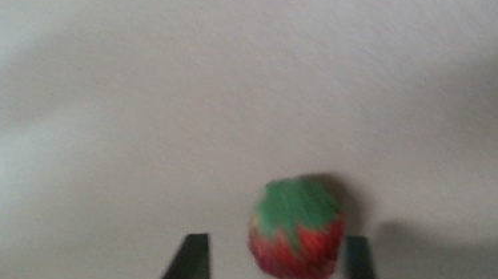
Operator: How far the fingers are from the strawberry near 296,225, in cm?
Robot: 1.4
